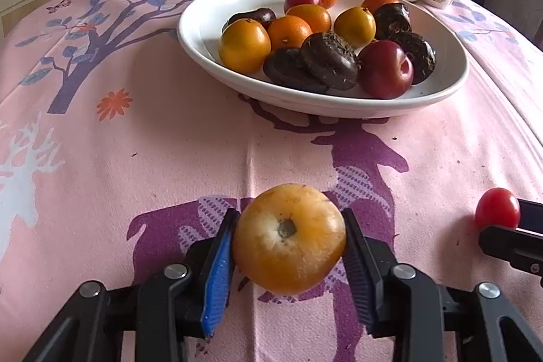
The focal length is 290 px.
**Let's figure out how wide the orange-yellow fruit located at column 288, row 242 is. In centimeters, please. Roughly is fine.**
Around 4 cm, I'd say.

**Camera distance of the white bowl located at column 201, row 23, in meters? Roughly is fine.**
I'd say 0.24 m.

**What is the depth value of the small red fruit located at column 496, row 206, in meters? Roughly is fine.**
The depth is 0.13 m.

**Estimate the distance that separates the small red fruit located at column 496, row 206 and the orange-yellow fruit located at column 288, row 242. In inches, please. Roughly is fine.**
5 in or so.

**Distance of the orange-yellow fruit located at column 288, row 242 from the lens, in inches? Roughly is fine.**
It's about 4 in away.

